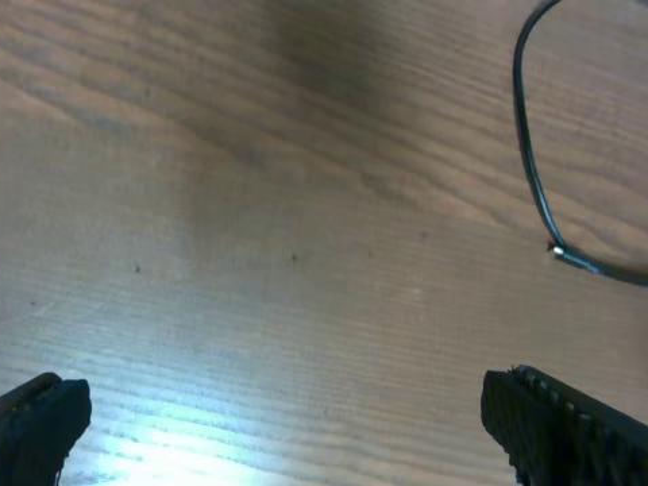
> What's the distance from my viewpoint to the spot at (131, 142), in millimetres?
234 mm
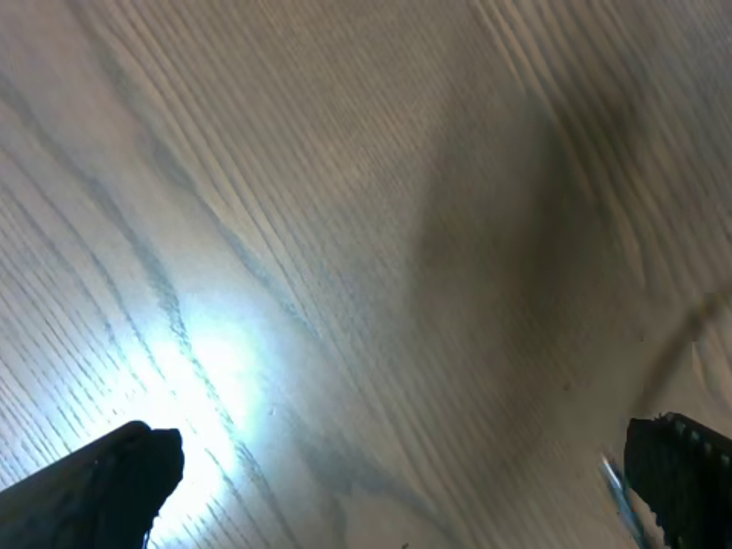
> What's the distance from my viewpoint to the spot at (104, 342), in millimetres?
287 mm
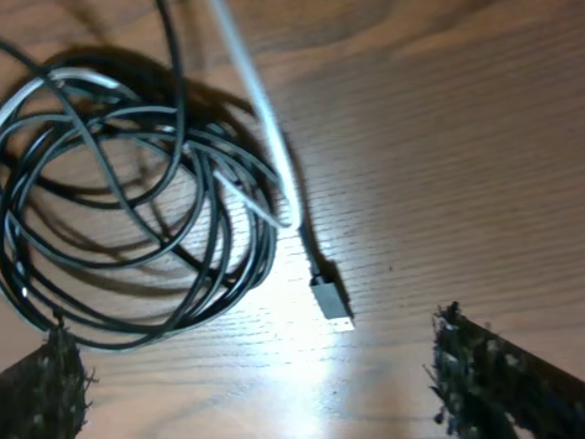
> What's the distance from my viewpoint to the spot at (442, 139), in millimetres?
195 mm
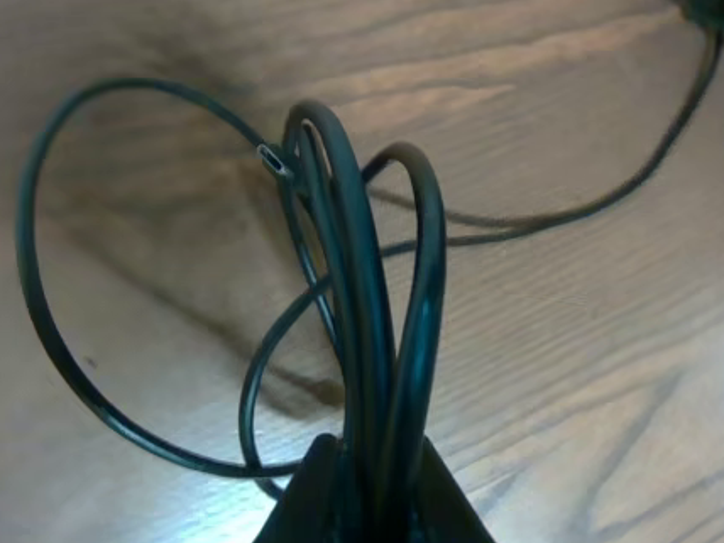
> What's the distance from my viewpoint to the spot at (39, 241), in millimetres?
227 mm
